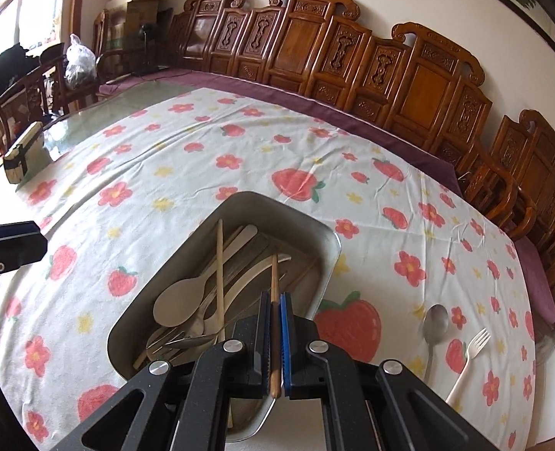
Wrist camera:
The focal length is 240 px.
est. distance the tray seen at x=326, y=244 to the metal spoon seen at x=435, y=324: 17 cm
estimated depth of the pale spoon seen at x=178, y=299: 18 cm
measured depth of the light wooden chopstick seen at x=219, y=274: 20 cm
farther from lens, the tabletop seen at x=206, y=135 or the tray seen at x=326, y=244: the tabletop
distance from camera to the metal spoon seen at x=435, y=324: 22 cm
